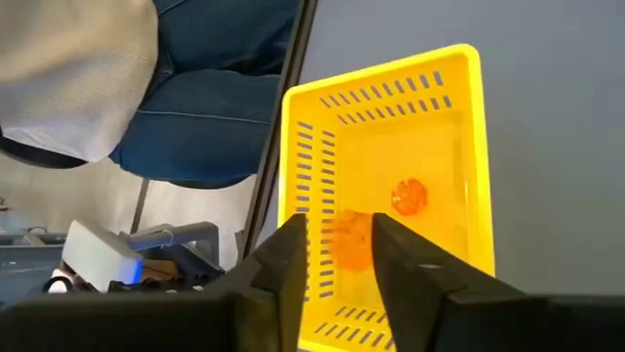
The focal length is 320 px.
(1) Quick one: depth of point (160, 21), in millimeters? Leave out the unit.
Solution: 552
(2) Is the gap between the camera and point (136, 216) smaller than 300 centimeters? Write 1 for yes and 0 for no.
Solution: 1
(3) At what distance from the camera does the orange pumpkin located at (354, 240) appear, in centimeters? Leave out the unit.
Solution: 21.8
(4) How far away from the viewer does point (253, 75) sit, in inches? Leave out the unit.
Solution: 23.5
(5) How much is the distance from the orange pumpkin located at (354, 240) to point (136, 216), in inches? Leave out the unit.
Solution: 58.6
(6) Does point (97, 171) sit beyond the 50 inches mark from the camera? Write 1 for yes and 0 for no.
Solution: 1
